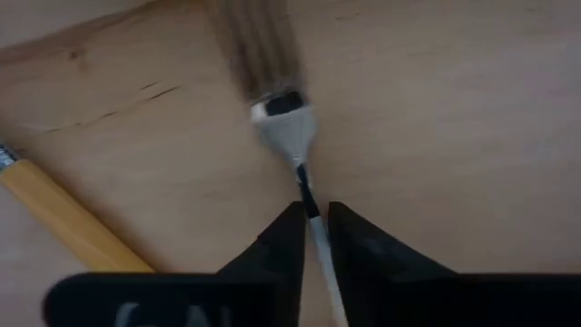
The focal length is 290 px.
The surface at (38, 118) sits 0.11m from the camera.
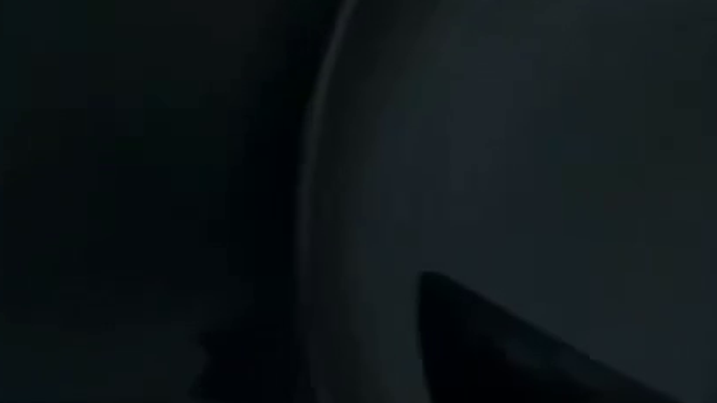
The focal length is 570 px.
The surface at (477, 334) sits 0.08m from the camera.
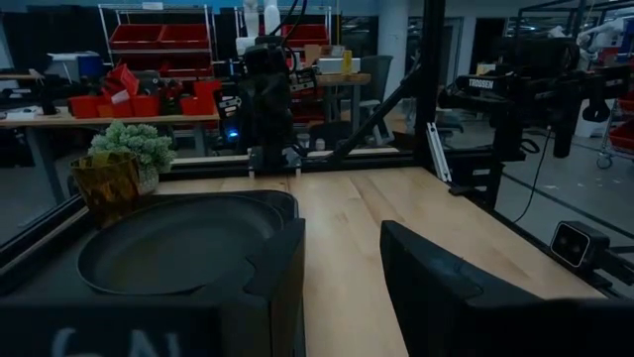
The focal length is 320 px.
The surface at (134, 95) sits 2.13m from the camera.
